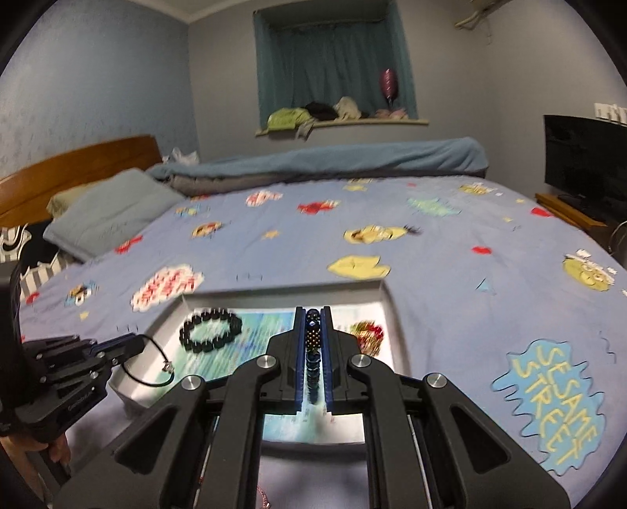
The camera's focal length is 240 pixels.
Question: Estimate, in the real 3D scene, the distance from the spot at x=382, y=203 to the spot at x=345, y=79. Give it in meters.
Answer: 2.416 m.

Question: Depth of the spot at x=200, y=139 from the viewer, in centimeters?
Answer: 212.7 cm.

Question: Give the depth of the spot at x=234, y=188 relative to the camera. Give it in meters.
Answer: 1.114 m.

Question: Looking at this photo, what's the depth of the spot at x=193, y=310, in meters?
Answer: 0.332 m.

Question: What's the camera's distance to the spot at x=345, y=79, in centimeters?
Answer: 218.5 cm.

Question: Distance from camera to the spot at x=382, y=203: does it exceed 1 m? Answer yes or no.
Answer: No.

